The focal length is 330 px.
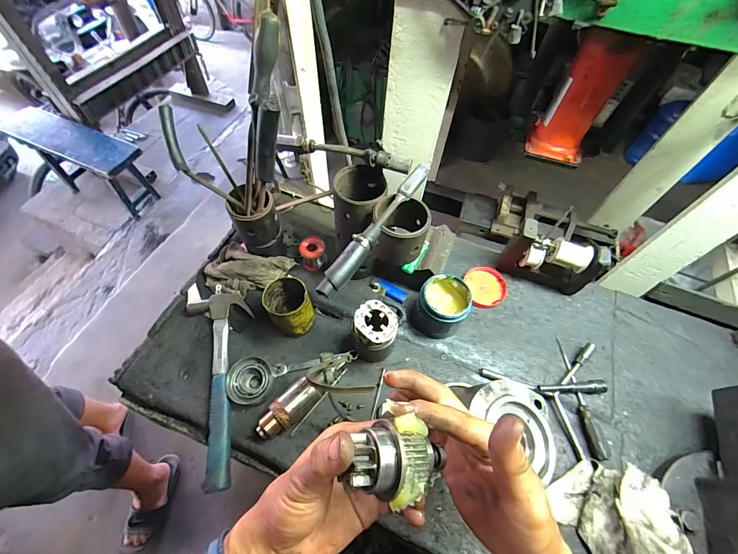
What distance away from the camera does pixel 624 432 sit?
580mm

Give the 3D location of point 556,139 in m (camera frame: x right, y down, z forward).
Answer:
(0.435, -0.319, 0.763)

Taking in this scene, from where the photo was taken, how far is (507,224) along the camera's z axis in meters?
0.983

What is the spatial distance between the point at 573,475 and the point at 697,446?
9.66 inches

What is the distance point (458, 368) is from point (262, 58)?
59.1cm

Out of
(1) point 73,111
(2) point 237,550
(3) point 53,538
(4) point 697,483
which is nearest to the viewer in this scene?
(2) point 237,550

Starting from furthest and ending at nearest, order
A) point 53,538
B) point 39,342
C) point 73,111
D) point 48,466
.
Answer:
point 73,111
point 39,342
point 53,538
point 48,466

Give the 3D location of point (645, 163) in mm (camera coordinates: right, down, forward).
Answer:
(784, -323, 933)

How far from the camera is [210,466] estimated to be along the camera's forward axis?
50.8cm

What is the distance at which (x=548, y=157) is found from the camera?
30.88 inches

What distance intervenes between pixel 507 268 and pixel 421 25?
49.4 centimetres

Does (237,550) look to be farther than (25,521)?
No

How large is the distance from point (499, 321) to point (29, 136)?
277.7 cm

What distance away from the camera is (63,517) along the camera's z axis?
3.865ft

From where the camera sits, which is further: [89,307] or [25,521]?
[89,307]

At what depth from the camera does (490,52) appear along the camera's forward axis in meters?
2.120

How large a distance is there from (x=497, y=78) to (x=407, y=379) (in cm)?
239.8

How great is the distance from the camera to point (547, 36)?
2.165 feet

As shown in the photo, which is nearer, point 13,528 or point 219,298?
point 219,298

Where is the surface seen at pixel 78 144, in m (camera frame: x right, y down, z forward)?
(-1.720, -0.783, 1.943)

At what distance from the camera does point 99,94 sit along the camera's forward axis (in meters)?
2.087

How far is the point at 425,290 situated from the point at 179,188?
2.436 meters

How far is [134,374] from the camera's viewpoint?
0.590 metres
